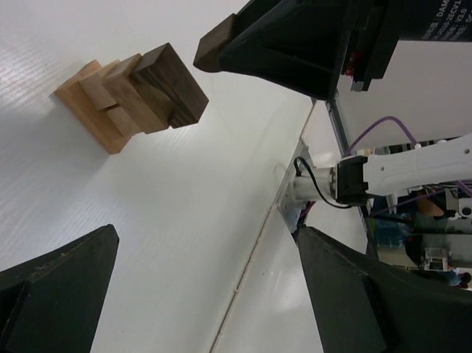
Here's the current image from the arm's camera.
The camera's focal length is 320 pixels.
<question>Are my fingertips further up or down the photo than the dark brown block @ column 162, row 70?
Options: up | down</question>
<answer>down</answer>
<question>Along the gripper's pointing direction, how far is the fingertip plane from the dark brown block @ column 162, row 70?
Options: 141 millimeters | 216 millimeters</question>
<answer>141 millimeters</answer>
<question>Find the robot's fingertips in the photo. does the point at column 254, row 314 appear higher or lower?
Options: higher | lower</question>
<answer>lower</answer>
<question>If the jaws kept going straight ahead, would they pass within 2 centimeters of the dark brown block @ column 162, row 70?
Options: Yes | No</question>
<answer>No</answer>
